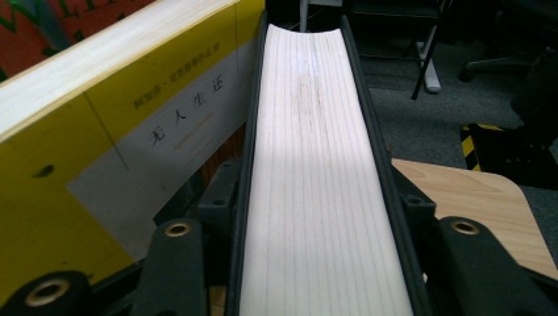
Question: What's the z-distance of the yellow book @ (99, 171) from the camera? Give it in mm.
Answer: 92

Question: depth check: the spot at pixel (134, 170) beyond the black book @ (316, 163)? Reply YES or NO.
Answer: YES

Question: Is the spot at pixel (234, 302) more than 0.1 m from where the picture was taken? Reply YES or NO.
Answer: NO

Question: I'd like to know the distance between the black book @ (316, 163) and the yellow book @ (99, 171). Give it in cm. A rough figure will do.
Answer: 7

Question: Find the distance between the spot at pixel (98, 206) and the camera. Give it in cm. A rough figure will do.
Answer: 10

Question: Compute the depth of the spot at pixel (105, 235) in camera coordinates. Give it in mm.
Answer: 103

